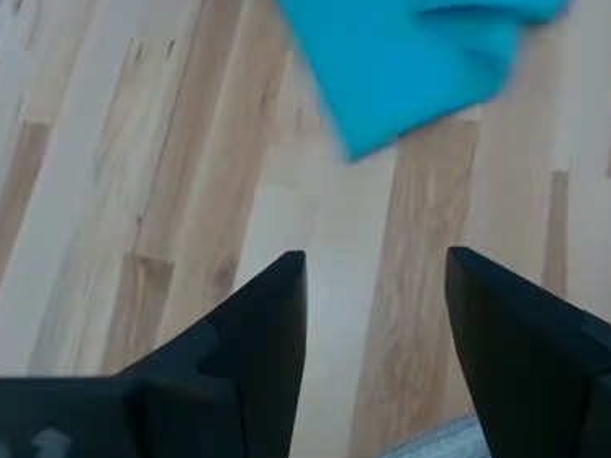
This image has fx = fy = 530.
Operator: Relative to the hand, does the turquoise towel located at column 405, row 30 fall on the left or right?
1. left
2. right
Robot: 2
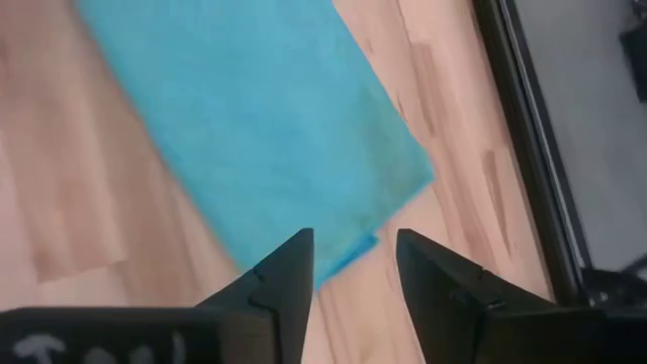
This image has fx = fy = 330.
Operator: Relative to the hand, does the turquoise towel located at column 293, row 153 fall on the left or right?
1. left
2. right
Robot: 1
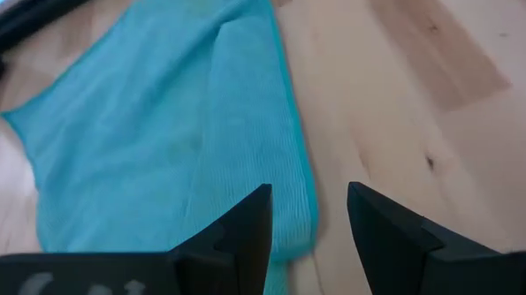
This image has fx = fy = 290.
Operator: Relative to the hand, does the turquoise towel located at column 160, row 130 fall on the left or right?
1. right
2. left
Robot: 2
